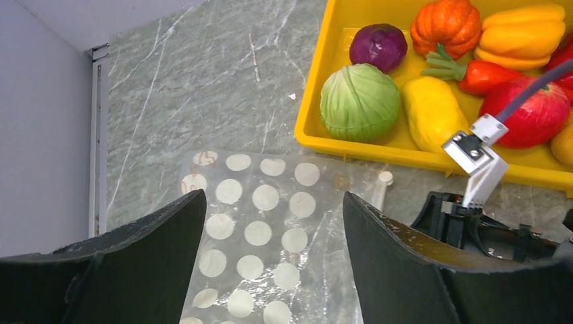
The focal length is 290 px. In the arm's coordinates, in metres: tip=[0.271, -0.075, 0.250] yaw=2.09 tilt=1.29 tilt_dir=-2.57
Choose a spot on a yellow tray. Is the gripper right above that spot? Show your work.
Yellow tray: at (536, 170)
Where the gripper would land: (315, 250)
Gap right in the image ~ 0.228 m
Gap up in the image ~ 0.066 m
Image right, in the arm's axes = (cos(yaw), sin(yaw)) = (cos(2.09), sin(2.09)) = (-0.496, 0.868)
Image up, in the arm's axes = (-sin(yaw), cos(yaw)) = (-0.868, -0.496)
Move = gap right * image right + gap up * image up = 0.228 * (-0.496, 0.868) + 0.066 * (-0.868, -0.496) = (-0.170, 0.165) m
New position = tip + move = (0.271, -0.075) + (-0.170, 0.165) = (0.101, 0.090) m
Distance to move = sqrt((-0.170)**2 + 0.165**2) = 0.237 m
Lined up (within 0.02 m)? 0.237 >= 0.02, so no
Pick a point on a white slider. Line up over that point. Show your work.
White slider: at (384, 181)
Where the gripper would land: (315, 250)
Gap right in the image ~ 0.092 m
Gap up in the image ~ 0.084 m
Image right, in the arm's axes = (cos(yaw), sin(yaw)) = (cos(2.09), sin(2.09)) = (-0.496, 0.868)
Image up, in the arm's axes = (-sin(yaw), cos(yaw)) = (-0.868, -0.496)
Move = gap right * image right + gap up * image up = 0.092 * (-0.496, 0.868) + 0.084 * (-0.868, -0.496) = (-0.119, 0.038) m
New position = tip + move = (0.271, -0.075) + (-0.119, 0.038) = (0.152, -0.037) m
Distance to move = sqrt((-0.119)**2 + 0.038**2) = 0.125 m
Lined up to begin with (within 0.02 m)? 0.125 >= 0.02, so no
